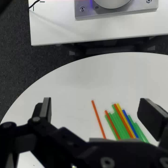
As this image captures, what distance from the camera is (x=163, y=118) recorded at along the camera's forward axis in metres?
0.131

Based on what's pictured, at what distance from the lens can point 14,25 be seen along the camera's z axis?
1.401 metres

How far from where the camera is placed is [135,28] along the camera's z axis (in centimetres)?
55.6

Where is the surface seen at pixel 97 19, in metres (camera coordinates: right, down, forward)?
(0.046, -0.225, 0.565)

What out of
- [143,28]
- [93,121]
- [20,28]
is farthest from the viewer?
[20,28]

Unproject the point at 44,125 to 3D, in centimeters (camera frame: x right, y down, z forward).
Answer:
(-2.8, 2.9, 10.8)

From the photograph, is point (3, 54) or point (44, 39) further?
point (3, 54)

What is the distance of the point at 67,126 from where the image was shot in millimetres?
631

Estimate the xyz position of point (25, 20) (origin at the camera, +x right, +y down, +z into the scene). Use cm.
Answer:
(-53.2, -57.2, 138.7)

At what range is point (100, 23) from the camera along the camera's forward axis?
0.566m

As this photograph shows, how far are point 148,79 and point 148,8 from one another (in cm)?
22.3

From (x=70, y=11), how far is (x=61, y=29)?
0.228ft

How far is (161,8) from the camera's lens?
54.3 centimetres

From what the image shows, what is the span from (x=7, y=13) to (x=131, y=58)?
4.339 feet

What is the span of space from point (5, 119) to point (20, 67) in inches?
34.41

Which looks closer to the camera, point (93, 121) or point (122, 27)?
point (122, 27)

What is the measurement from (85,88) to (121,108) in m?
0.143

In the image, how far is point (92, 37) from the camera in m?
0.572

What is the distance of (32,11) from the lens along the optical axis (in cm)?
58.5

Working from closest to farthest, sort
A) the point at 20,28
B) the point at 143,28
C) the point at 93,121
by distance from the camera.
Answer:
the point at 143,28, the point at 93,121, the point at 20,28

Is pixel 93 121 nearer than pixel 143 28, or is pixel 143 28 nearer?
pixel 143 28

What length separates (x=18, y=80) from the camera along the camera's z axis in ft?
4.784

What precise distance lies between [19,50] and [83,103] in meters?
1.080
